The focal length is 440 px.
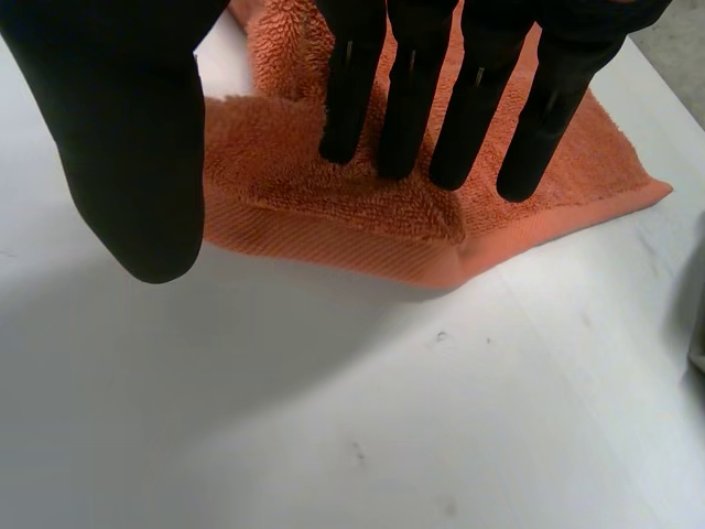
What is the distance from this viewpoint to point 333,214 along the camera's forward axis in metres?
0.146

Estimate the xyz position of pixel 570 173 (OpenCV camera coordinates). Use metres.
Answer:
(0.134, -0.053, 0.261)

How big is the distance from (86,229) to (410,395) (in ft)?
0.361

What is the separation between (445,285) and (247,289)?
7.9 cm

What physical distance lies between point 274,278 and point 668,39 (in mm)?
660

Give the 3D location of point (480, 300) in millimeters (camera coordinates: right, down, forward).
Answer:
(55, 16, 182)

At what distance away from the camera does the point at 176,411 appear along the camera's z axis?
0.110 meters

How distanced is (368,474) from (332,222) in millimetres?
78

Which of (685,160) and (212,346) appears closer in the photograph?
(212,346)

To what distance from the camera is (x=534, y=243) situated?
0.219 metres

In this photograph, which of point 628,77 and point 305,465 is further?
point 628,77

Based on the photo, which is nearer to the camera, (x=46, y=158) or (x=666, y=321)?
(x=46, y=158)

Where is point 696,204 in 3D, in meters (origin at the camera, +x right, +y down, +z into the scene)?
(0.307, -0.050, 0.379)

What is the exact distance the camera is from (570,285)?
8.67 inches

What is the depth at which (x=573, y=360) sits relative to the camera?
0.194m

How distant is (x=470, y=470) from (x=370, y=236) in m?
0.084

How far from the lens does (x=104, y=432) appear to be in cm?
10.1

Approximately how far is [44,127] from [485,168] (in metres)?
0.178

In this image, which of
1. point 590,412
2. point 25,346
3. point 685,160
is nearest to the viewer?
point 25,346

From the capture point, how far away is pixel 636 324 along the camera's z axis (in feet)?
0.770

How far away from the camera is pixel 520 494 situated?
147 millimetres

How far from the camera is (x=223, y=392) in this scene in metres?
0.117

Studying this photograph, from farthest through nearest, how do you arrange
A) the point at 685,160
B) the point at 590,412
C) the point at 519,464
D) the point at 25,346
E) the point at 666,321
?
the point at 685,160 → the point at 666,321 → the point at 590,412 → the point at 519,464 → the point at 25,346
